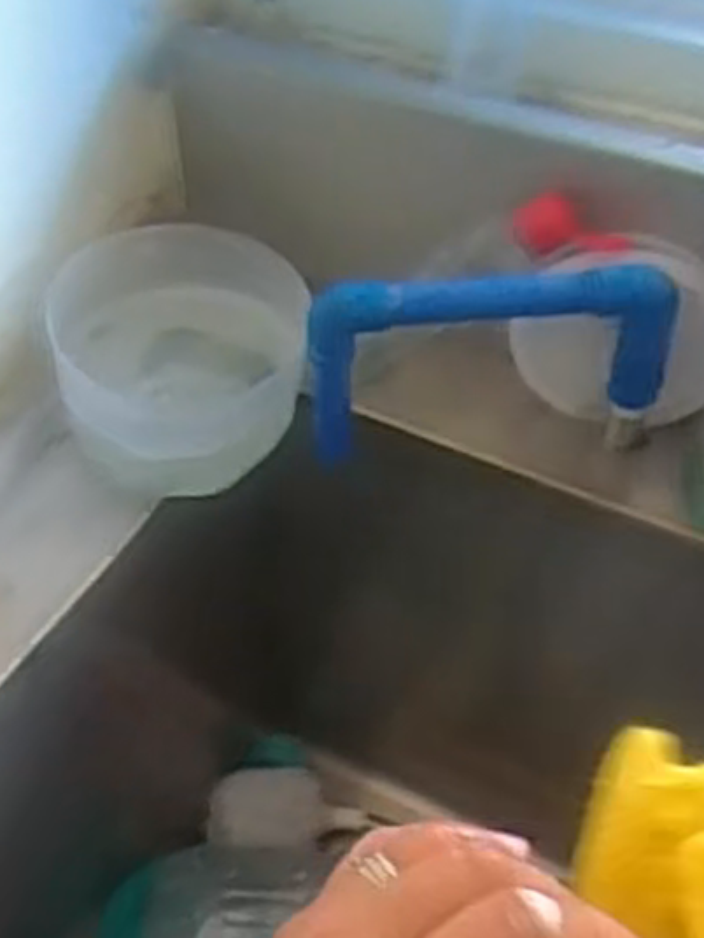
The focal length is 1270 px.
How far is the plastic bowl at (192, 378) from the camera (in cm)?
73.2
